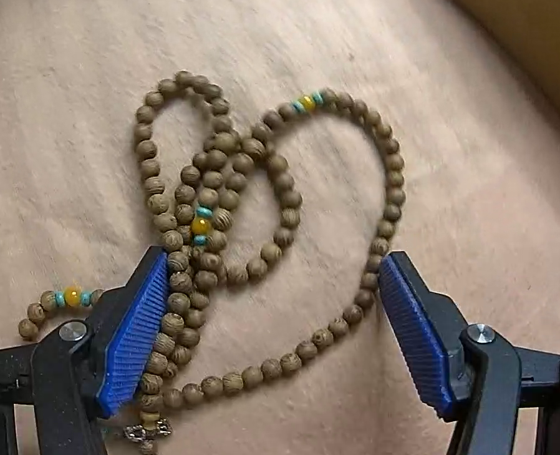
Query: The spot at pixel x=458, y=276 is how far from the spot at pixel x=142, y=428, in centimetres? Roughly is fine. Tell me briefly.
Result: Roughly 12 centimeters.
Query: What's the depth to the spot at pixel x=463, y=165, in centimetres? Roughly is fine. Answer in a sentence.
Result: I'd say 15 centimeters.
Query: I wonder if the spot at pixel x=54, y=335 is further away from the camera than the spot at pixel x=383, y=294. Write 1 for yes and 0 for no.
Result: 0
